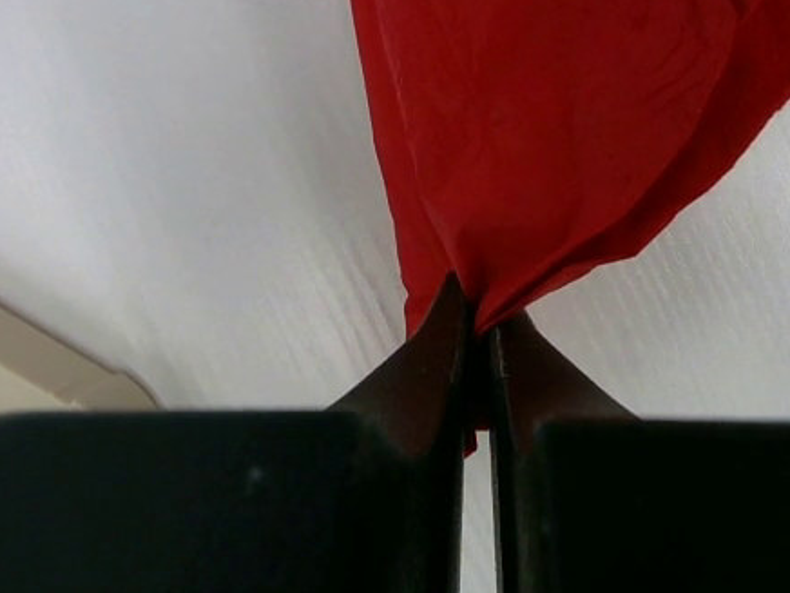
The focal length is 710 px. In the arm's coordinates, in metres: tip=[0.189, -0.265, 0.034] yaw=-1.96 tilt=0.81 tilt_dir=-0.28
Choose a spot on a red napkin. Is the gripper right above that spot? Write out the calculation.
Red napkin: pixel (584, 37)
Going straight down, the gripper lands at: (487, 281)
Offset right in the image ≈ 0.022 m
Offset up in the image ≈ 0.049 m
Image right, in the arm's axes = (cos(yaw), sin(yaw)) = (cos(-1.96), sin(-1.96)) = (-0.379, -0.925)
Image up, in the arm's axes = (-sin(yaw), cos(yaw)) = (0.925, -0.379)
Move = offset right · image right + offset up · image up = 0.022 · (-0.379, -0.925) + 0.049 · (0.925, -0.379) = (0.037, -0.039) m
Target = tip + move = (0.189, -0.265) + (0.037, -0.039) = (0.226, -0.304) m
Length of the move = √(0.037² + (-0.039)²) = 0.054 m
Lined up (within 0.02 m)? 0.054 ≥ 0.02, so no
